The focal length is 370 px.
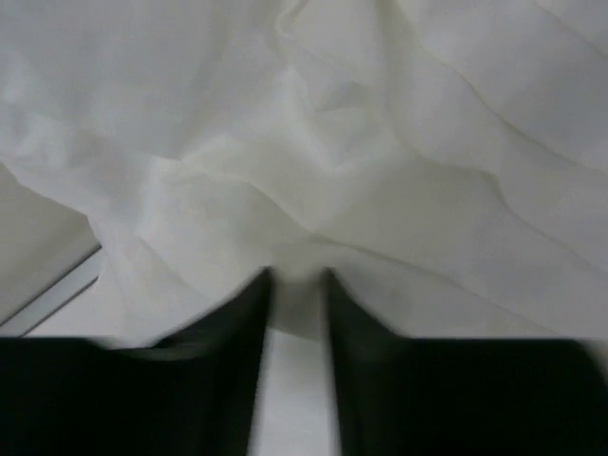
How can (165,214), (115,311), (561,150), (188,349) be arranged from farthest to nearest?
(115,311), (165,214), (561,150), (188,349)

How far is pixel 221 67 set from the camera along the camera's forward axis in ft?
0.512

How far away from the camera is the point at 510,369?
0.105 feet

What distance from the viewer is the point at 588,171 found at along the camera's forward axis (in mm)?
155

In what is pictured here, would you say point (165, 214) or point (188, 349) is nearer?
point (188, 349)

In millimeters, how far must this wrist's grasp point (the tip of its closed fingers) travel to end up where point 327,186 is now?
41

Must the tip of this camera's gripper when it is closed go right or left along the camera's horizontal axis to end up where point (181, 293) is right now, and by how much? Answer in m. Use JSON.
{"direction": "left", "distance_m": 0.063}

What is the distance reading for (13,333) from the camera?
0.374 m

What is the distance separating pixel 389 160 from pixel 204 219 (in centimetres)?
8.9

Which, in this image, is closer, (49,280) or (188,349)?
(188,349)

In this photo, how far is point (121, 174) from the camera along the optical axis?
183mm

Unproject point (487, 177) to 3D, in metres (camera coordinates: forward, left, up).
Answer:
(0.161, -0.076, 0.021)

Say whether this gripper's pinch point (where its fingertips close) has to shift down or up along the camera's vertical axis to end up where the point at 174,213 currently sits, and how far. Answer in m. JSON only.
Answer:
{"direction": "up", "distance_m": 0.025}

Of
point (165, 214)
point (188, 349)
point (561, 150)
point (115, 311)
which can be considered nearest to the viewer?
point (188, 349)

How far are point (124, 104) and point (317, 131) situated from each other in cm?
8.7

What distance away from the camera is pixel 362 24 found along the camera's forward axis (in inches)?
5.58

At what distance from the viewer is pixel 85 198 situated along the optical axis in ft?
0.616

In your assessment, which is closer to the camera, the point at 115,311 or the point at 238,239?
the point at 238,239

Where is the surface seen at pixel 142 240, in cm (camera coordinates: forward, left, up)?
(19.4, 8.9, -0.8)

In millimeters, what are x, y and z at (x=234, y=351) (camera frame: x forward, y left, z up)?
(80, 17, -27)

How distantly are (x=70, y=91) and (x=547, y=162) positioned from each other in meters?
0.208

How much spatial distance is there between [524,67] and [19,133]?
22.0 cm

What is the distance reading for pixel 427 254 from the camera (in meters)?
0.167

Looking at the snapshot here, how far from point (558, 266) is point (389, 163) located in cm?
8.8

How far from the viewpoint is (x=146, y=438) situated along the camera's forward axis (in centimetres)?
4.7

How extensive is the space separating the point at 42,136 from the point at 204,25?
0.301 feet

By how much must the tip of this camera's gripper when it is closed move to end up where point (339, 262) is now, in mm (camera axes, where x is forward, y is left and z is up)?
(24, -18, 2)
